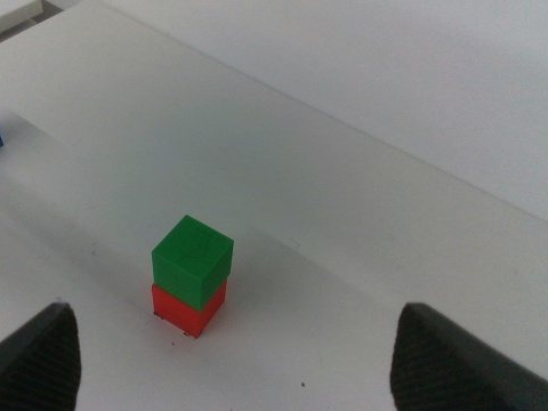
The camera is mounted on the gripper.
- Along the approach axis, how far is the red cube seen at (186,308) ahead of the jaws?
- around 0.287 metres
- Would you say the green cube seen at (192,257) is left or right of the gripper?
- left
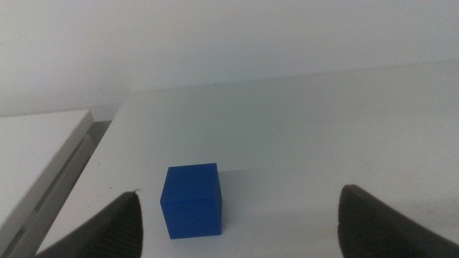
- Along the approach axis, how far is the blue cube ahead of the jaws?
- around 0.145 metres
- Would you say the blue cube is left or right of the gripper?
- left
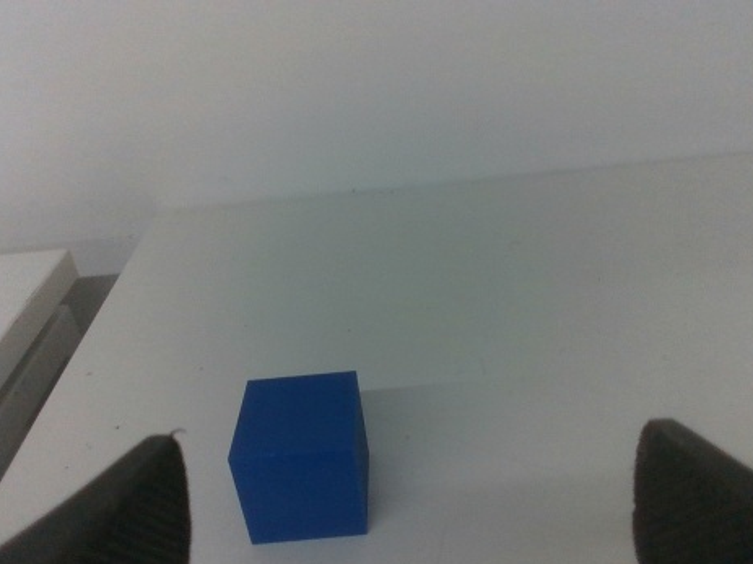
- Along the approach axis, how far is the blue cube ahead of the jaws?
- around 0.145 metres
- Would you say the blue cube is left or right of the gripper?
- left
